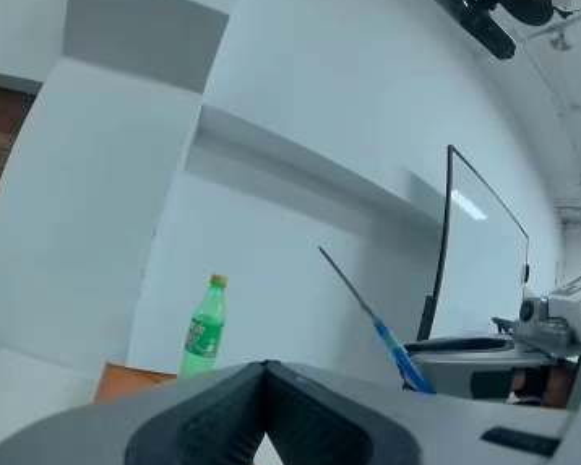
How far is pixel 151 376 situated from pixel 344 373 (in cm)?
81.3

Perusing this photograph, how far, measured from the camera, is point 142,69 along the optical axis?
1.551 ft

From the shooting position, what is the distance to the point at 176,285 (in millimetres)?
665

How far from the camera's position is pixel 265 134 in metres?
0.685

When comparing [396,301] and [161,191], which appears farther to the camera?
[396,301]

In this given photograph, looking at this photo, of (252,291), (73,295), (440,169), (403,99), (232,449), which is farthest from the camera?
(440,169)

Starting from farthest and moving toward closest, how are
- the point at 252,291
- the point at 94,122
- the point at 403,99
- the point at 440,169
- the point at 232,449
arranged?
the point at 440,169, the point at 403,99, the point at 252,291, the point at 94,122, the point at 232,449

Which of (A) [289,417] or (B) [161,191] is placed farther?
(B) [161,191]

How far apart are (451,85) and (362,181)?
1.105 m

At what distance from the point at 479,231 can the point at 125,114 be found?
130.8 cm

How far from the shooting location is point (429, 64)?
1.155 metres

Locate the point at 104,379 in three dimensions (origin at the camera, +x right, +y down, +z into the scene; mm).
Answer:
(-310, 251, 302)

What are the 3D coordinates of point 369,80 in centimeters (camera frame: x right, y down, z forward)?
(32.0, -59.7, 88.1)

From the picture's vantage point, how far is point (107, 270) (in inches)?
16.91

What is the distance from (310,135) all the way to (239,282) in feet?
1.661

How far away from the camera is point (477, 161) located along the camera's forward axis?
1303 millimetres

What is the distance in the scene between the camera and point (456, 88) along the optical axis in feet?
4.228

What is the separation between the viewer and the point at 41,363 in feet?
1.064

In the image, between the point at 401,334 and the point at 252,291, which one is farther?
the point at 401,334

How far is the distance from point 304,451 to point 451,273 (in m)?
0.926

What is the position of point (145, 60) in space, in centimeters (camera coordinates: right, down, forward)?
(-33.5, -42.3, 46.3)

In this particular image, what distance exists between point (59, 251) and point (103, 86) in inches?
15.80

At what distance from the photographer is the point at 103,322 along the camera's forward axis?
41.3cm
